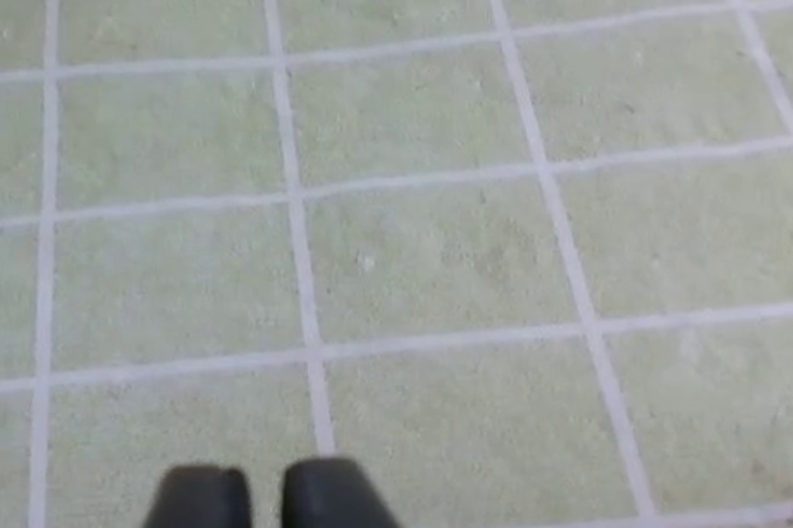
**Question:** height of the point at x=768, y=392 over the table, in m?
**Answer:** Approximately 0.000 m.

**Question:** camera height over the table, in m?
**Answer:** Approximately 0.217 m.

